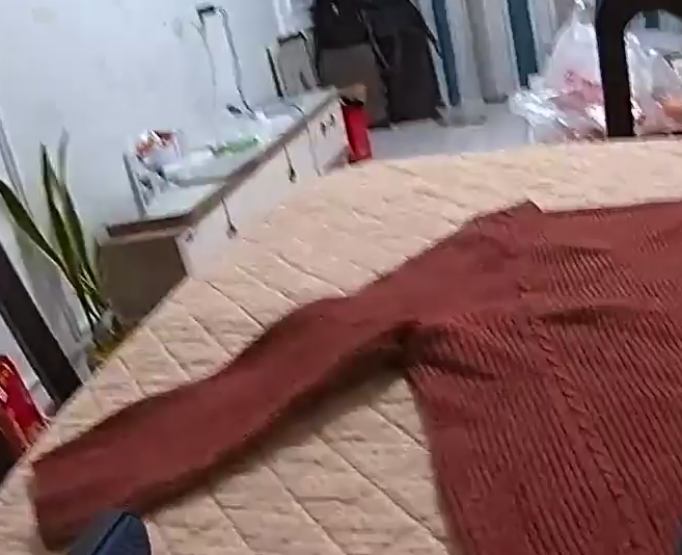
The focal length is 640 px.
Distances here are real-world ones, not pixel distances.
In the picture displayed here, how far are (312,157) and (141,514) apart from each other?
8.268ft

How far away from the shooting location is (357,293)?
16.01 inches

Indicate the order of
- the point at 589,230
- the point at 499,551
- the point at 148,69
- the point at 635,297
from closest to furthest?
1. the point at 499,551
2. the point at 635,297
3. the point at 589,230
4. the point at 148,69

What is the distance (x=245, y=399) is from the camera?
32.6 centimetres

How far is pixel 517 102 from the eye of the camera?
4.902 feet

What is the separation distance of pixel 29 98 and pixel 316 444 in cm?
163.6

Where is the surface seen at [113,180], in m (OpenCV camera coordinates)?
(-0.717, -0.309, 1.908)

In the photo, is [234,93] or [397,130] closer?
[234,93]

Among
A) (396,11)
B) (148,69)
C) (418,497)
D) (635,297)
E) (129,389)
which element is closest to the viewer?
(418,497)

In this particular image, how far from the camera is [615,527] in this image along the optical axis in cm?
19.9

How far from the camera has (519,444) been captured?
25.1 cm

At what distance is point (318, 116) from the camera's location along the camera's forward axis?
278.0cm

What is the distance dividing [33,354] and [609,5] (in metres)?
0.788

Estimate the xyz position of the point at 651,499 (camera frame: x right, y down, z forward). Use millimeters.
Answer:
(113, 81, 205)

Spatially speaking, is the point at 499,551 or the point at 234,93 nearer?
the point at 499,551

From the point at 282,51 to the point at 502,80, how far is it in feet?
4.994

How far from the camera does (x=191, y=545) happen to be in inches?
9.87

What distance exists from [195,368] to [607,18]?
25.02 inches

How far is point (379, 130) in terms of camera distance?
3.862m

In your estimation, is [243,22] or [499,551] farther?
[243,22]

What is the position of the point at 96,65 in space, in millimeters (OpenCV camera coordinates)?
(-783, -671, 1845)

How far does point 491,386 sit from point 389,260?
18.0cm

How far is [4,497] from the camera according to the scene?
30.3 cm
